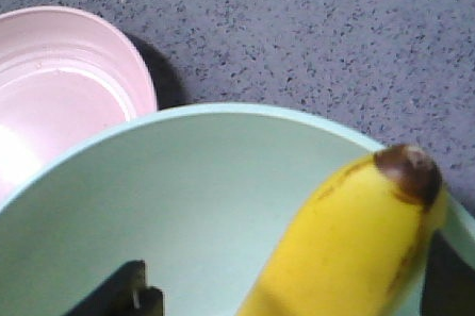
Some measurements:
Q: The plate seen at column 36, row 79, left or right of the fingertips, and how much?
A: left 15.1 centimetres
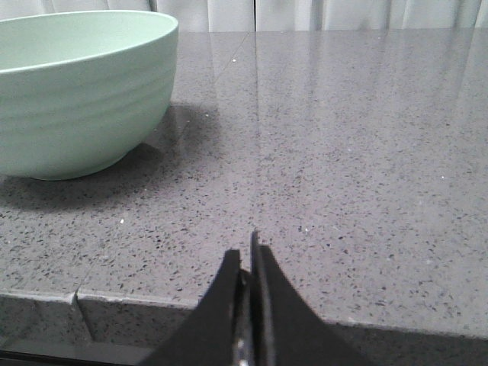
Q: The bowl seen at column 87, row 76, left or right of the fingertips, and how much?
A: left 8.8 centimetres
